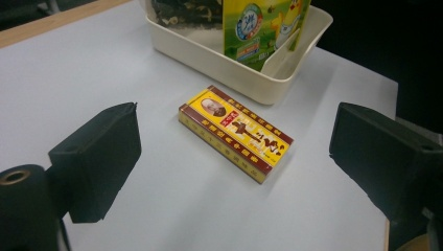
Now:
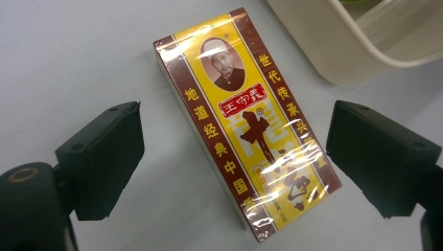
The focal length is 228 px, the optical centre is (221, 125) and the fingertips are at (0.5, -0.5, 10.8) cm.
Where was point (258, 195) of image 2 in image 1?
[255, 153]
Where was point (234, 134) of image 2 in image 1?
[232, 132]
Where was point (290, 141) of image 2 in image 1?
[259, 128]
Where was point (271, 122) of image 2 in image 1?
[246, 123]
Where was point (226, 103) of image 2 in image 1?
[222, 121]
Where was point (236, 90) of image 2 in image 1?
[224, 115]
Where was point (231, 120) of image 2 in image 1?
[228, 127]
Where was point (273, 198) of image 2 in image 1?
[263, 152]
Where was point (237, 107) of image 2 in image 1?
[228, 121]
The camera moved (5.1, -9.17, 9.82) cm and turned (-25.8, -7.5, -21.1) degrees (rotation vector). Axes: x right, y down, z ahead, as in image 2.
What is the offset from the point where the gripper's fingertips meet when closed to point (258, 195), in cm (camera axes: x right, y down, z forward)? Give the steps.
In image 1: (255, 153)
Lens distortion: small
Corrected for the turn = (255, 153) rotated by (25.8, 7.5, 21.1) degrees = (294, 66)
Disparity in y = 66 − 195 = -129 px
Pixels from centre = 66 − 125 = -59 px
Depth = (focal length × move down − pixels from centre × move ahead) / disparity = (228 × (-9.17) − (-59) × 9.82) / (-129) = (-2090.76 − (-579.38)) / (-129) = -1511.38 / (-129) = 11.7 cm
Right of the camera = (x − centre x) × depth / focal length = (258 − 221) × 11.7 / 228 = 1.9 cm
Down from the camera = (y − centre y) × depth / focal length = (195 − 125) × 11.7 / 228 = 3.6 cm
Offset = (right, down, depth) − fingertips = (1.9, 3.6, 11.7) − (0.5, -0.5, 10.8) = (1.4, 4.1, 0.9) cm
Between the fingers? no
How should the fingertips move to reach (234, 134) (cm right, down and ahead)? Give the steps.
In image 1: (232, 132)
Lens distortion: small
Corrected for the turn = (232, 132) rotated by (25.8, 7.5, 21.1) degrees = (281, 35)
Disparity in y = 35 − 134 = -99 px
Pixels from centre = 35 − 125 = -90 px
Depth = (focal length × move down − pixels from centre × move ahead) / disparity = (228 × (-9.17) − (-90) × 9.82) / (-99) = (-2090.76 − (-883.8)) / (-99) = -1206.96 / (-99) = 12.2 cm
Right of the camera = (x − centre x) × depth / focal length = (234 − 221) × 12.2 / 228 = 0.7 cm
Down from the camera = (y − centre y) × depth / focal length = (134 − 125) × 12.2 / 228 = 0.5 cm
Offset = (right, down, depth) − fingertips = (0.7, 0.5, 12.2) − (0.5, -0.5, 10.8) = (0.2, 1.0, 1.4) cm
Between the fingers? maybe
